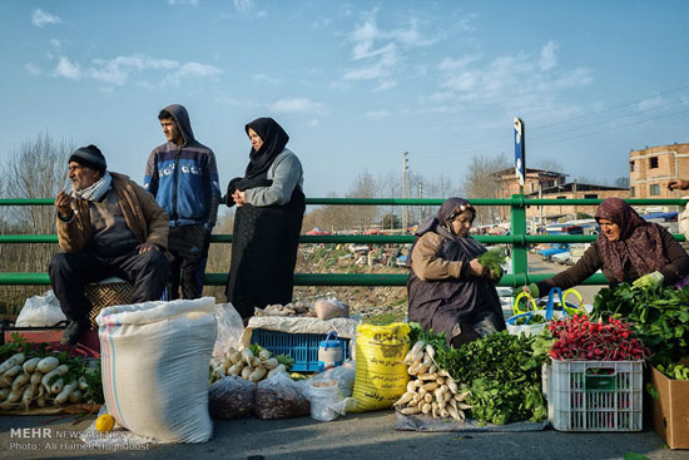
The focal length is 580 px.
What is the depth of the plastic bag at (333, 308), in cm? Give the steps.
Edges: (313, 310), (348, 306)
Real span ≈ 27.8 cm
Span in the image = √((348 − 313)² + (310 − 306)²) = 35 px
Distance from the camera = focal length × real span / span in the image = 580 × 27.8 / 35 = 460.7 cm
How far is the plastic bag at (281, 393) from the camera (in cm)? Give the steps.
Edges: (254, 402), (309, 402)
Real span ≈ 32.7 cm
Span in the image = 309 − 254 = 55 px
Distance from the camera = focal length × real span / span in the image = 580 × 32.7 / 55 = 344.8 cm
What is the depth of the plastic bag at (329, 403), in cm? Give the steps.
Edges: (307, 399), (354, 399)
Real span ≈ 28.1 cm
Span in the image = 354 − 307 = 47 px
Distance from the camera = focal length × real span / span in the image = 580 × 28.1 / 47 = 346.8 cm
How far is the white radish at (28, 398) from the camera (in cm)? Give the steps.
Edges: (34, 384), (24, 408)
Real span ≈ 16.2 cm
Span in the image = √((34 − 24)² + (408 − 384)²) = 26 px
Distance from the camera = focal length × real span / span in the image = 580 × 16.2 / 26 = 361.4 cm
